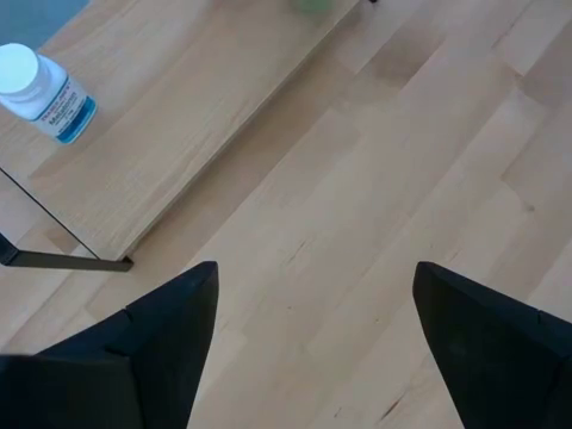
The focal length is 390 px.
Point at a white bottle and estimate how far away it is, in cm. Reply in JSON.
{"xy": [44, 97], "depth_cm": 29.1}
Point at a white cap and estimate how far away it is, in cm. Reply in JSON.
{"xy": [10, 64], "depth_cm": 27.7}
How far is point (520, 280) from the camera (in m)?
0.392
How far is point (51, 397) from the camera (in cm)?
4.3
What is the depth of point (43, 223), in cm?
38.6
